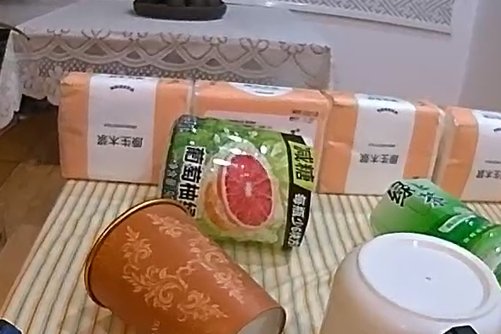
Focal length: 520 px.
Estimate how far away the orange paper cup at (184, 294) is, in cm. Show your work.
True span ≈ 5.4 cm
Edge pixels: (146, 333), (225, 254)
Apparent span = sqrt((225 - 146)^2 + (333 - 254)^2) = 112 px
Distance = focal length * true span / apparent span = 520 * 5.4 / 112 = 25.1 cm
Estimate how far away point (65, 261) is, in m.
0.330
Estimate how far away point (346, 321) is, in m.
0.176
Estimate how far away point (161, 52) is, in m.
1.081
